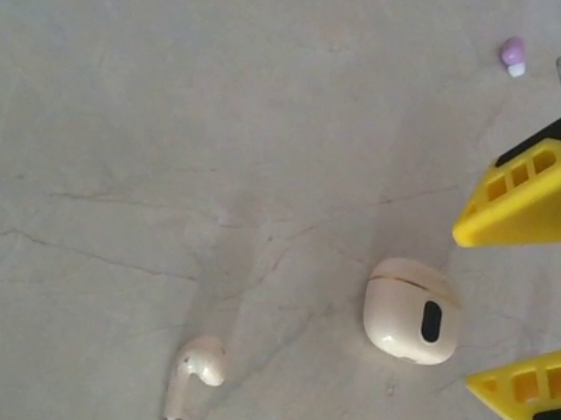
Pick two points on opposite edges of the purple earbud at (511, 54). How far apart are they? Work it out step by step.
Real size ≈ 2.7 cm
Endpoints: (511, 38), (513, 77)
Size in pixels = sqrt((513 - 511)^2 + (77 - 38)^2) = 39 px
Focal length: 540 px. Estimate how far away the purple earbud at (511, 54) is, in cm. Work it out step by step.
Distance from the camera = focal length * real size / size in pixels = 540 * 2.7 / 39 = 37.4 cm
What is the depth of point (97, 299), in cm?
17.6
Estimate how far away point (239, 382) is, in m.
0.203
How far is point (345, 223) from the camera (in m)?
0.254
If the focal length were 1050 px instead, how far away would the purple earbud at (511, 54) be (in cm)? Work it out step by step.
Distance from the camera = focal length * real size / size in pixels = 1050 * 2.7 / 39 = 72.7 cm
